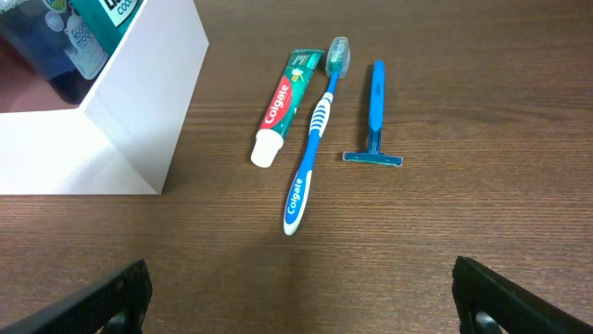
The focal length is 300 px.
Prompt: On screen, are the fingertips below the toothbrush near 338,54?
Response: Yes.

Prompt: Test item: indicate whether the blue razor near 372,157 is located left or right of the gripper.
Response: Going by the photo, right.

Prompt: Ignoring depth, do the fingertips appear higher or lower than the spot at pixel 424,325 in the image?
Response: The fingertips are higher in the image.

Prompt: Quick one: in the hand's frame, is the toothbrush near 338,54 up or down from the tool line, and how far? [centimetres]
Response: Go 5.0 centimetres up.

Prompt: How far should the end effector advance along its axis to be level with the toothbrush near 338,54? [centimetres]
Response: Around 21.7 centimetres to go.

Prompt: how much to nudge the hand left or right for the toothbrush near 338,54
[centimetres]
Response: From here, 3.9 centimetres right.

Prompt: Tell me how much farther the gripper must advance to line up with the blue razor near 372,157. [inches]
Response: I'd say 5.3 inches.

